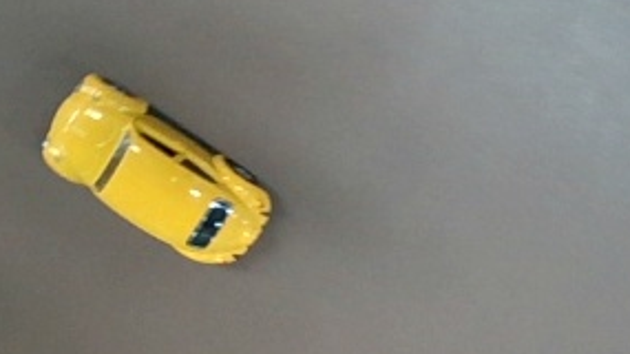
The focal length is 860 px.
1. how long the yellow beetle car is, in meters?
0.101 m.
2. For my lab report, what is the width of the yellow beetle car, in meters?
About 0.046 m, judging by the image.
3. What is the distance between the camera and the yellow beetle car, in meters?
0.360 m from the camera.
